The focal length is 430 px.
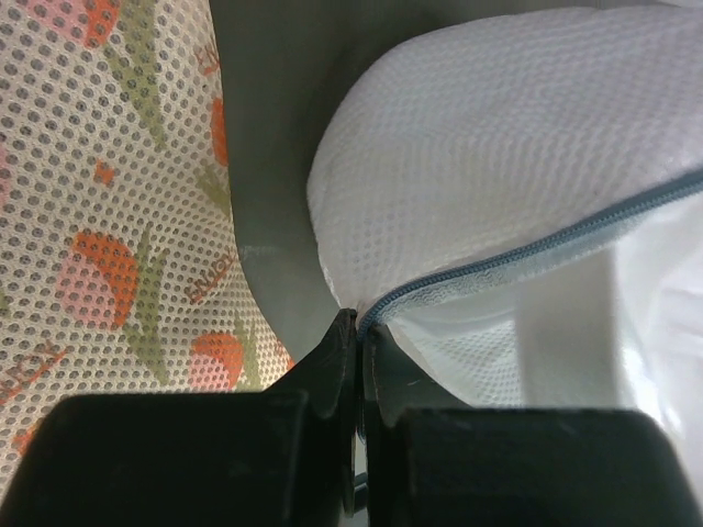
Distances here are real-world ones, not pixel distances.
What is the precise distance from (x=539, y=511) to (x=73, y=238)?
117mm

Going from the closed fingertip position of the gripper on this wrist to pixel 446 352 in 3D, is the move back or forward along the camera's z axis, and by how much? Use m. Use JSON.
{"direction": "forward", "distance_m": 0.038}

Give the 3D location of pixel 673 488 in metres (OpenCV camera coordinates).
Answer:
(0.022, 0.016, 0.030)

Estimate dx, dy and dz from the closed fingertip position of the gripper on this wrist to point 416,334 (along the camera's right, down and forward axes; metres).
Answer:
(0.024, 0.011, 0.033)

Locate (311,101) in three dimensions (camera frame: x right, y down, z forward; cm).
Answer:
(-1.6, -5.6, 14.8)

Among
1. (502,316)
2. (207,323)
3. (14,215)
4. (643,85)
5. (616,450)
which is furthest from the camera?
(502,316)

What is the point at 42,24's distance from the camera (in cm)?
9.1

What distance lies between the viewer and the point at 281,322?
17.2 centimetres

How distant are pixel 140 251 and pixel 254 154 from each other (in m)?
0.047

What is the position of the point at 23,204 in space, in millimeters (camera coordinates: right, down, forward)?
(-77, -14, 98)

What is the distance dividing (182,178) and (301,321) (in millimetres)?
78

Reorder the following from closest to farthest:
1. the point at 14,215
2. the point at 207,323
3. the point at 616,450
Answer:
1. the point at 616,450
2. the point at 14,215
3. the point at 207,323

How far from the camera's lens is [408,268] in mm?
123

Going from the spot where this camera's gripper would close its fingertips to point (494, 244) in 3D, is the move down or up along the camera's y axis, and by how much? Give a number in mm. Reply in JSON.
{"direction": "up", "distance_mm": 25}

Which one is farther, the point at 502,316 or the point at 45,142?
the point at 502,316

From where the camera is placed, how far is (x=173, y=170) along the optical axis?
121mm

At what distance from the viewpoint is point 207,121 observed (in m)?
0.120

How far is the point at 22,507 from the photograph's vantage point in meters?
0.030

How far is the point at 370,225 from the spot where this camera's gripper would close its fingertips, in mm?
36

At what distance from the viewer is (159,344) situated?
132 mm

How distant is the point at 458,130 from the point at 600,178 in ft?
0.137

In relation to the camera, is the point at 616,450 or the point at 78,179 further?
the point at 78,179

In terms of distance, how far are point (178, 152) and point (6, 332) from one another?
6.2 cm

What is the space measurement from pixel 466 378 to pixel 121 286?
142 millimetres

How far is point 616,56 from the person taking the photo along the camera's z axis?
12.6 centimetres

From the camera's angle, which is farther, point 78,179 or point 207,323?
point 207,323

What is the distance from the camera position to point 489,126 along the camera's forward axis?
0.416 feet
